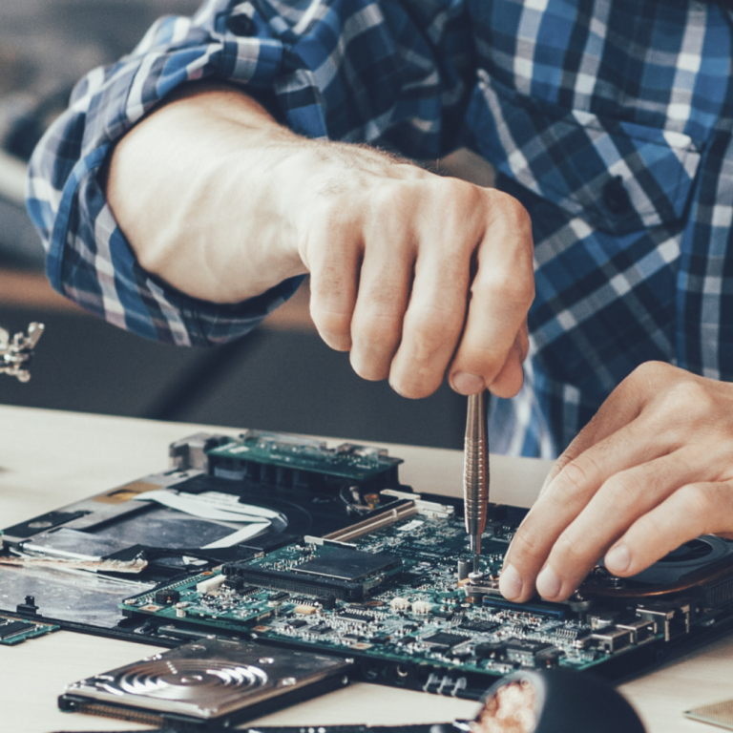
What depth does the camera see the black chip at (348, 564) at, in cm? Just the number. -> 59.4
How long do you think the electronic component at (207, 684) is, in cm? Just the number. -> 9.6
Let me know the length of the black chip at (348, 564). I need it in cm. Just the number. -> 4.0
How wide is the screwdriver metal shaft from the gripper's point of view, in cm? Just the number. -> 0.9
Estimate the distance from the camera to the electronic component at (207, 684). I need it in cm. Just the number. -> 52.4
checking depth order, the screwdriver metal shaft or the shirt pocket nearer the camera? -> screwdriver metal shaft
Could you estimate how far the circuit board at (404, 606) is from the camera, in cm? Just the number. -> 57.4
